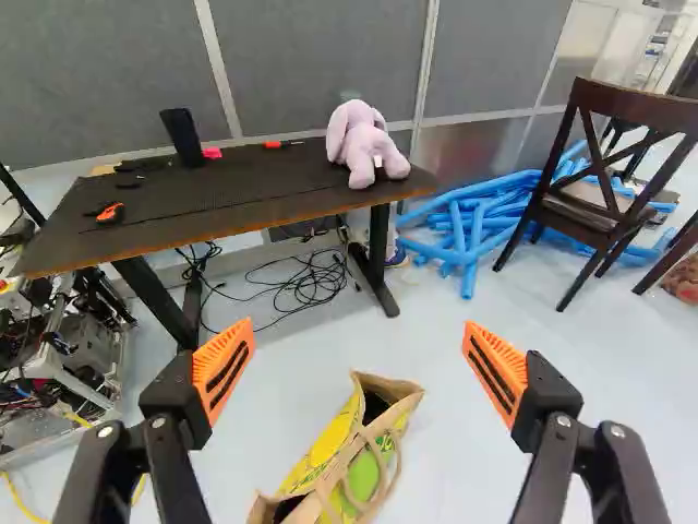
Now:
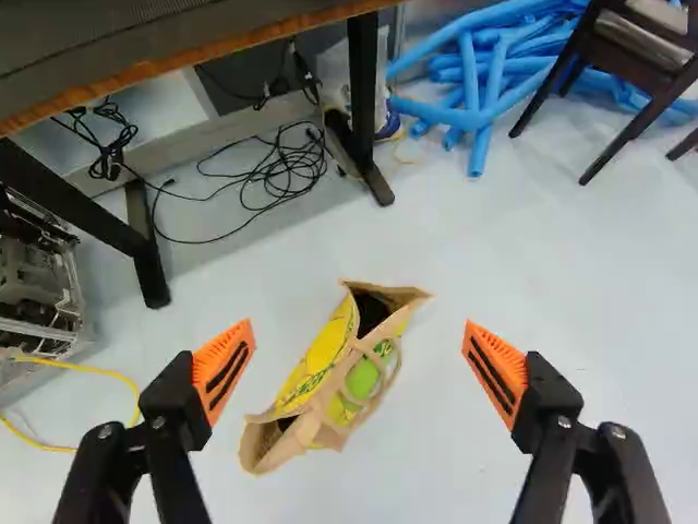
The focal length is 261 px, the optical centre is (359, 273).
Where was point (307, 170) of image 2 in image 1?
[330, 284]
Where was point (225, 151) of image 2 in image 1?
[269, 265]
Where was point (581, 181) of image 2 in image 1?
[558, 308]
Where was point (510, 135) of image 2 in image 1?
[494, 270]
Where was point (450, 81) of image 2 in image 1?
[444, 229]
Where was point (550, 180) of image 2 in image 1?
[530, 306]
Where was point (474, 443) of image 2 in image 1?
out of view
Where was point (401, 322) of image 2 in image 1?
[401, 414]
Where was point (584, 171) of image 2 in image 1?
[559, 300]
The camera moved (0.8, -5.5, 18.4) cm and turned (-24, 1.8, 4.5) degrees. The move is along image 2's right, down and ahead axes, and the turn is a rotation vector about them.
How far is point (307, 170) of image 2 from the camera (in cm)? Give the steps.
Same point in image 1: (330, 284)
Lens distortion: small
Without the rotation = (330, 284) rotated by (24, -1.8, -4.5) degrees = (316, 173)
Disparity in x = 316 - 307 = 9 px, too small to triangulate
Depth by eye ~ 108.3 cm
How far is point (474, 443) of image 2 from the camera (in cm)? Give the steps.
Same point in image 1: out of view, so can't triangulate
Depth by eye ~ 71.3 cm
